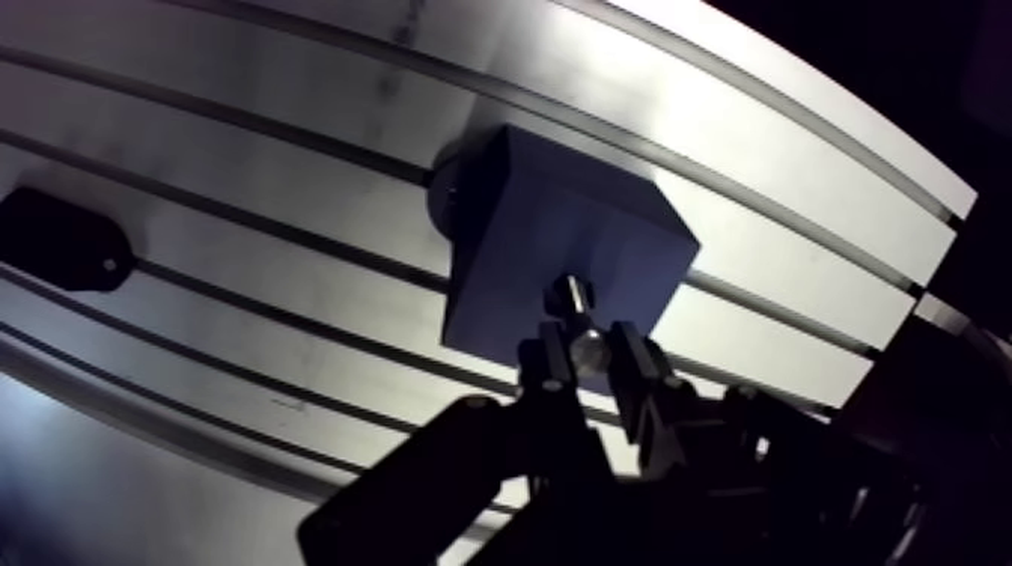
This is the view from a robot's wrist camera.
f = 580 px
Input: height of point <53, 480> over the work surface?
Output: 1.5 centimeters
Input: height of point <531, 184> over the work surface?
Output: 7.0 centimeters
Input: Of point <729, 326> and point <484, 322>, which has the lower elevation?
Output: Point <729, 326>
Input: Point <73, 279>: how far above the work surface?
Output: 2.2 centimeters
